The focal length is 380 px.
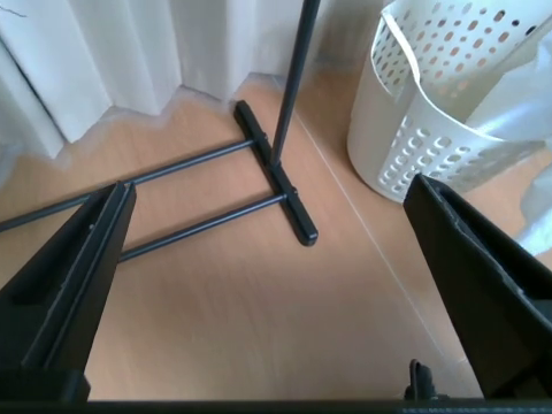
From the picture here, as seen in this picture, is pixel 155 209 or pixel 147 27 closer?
pixel 147 27

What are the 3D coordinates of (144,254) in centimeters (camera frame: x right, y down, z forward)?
(-28.8, 10.4, 79.7)

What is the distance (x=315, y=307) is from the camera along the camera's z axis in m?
0.794

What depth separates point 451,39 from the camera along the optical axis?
88.9 cm

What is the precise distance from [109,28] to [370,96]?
50.2 centimetres

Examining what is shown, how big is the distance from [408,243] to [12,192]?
0.920 meters

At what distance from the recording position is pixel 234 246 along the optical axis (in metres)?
0.830

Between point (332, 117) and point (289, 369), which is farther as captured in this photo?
point (332, 117)

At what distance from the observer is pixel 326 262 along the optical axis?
842mm

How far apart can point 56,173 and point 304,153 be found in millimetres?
602

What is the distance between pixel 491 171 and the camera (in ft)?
2.380

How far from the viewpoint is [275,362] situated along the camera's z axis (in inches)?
28.92

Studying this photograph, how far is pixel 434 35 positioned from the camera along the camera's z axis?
877 millimetres

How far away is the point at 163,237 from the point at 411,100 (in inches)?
21.61

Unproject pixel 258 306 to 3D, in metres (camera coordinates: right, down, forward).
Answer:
(-0.039, 0.206, 0.779)

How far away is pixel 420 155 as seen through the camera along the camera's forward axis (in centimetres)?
72.4

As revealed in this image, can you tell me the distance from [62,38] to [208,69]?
32.9 centimetres

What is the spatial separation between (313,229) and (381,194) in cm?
21.0

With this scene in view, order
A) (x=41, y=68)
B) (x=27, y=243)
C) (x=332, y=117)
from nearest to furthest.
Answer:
(x=41, y=68)
(x=27, y=243)
(x=332, y=117)

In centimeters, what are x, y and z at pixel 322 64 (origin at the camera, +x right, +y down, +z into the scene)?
(13.1, -41.0, 110.0)

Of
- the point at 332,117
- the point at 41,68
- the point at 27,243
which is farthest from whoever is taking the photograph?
the point at 332,117

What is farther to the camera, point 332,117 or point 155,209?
point 332,117

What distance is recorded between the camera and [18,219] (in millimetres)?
776
